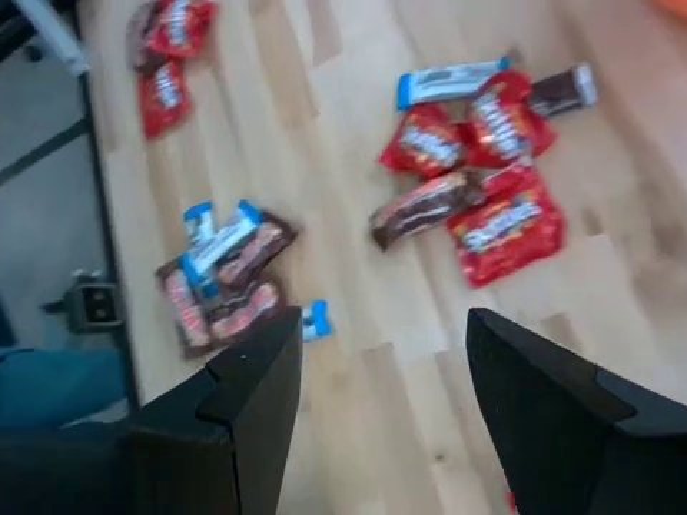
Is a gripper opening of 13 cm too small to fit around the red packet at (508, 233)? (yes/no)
No.

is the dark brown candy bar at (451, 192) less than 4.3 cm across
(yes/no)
Yes.

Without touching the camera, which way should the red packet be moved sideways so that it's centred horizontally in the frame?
Left.

